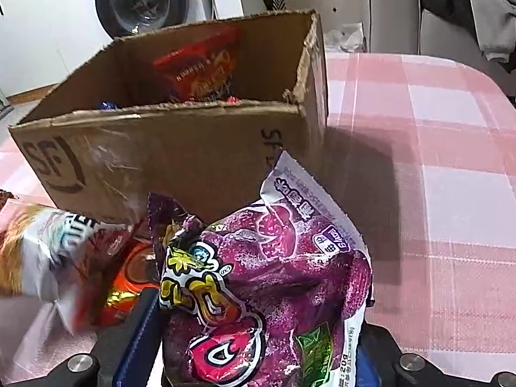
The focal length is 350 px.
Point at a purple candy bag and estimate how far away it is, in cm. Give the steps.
Location: (264, 292)
Edge pixels: (160, 302), (370, 288)
Apparent size = sqrt((370 - 160)^2 + (302 - 288)^2) = 210 px
True size: about 6.4 cm
Distance = focal length * true size / apparent size = 350 * 6.4 / 210 = 10.7 cm
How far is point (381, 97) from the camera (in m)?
0.37
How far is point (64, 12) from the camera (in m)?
1.74
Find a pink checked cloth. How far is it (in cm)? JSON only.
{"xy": [488, 279], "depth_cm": 18.5}
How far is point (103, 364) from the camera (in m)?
0.07
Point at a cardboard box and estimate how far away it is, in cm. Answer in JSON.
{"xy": [207, 154], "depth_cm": 18.0}
